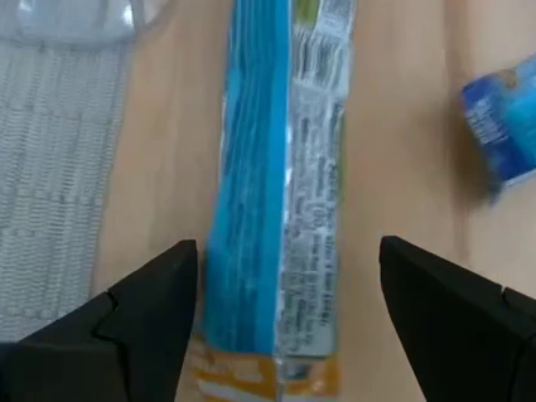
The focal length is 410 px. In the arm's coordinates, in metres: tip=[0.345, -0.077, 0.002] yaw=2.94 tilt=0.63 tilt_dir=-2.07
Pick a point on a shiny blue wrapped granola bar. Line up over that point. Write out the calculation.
Shiny blue wrapped granola bar: at (276, 188)
Where the gripper would land: (285, 250)
Gap right in the image ≈ -0.006 m
Gap up in the image ≈ 0.013 m
Image right, in the arm's axes = (cos(yaw), sin(yaw)) = (cos(2.94), sin(2.94)) = (-0.980, 0.200)
Image up, in the arm's axes = (-sin(yaw), cos(yaw)) = (-0.200, -0.980)
Move = gap right · image right + gap up · image up = -0.006 · (-0.980, 0.200) + 0.013 · (-0.200, -0.980) = (0.003, -0.014) m
New position = tip + move = (0.345, -0.077) + (0.003, -0.014) = (0.348, -0.091) m
Distance to move = √(0.003² + (-0.014)²) = 0.014 m
Lined up already (within 0.02 m)? 0.014 < 0.02, so yes
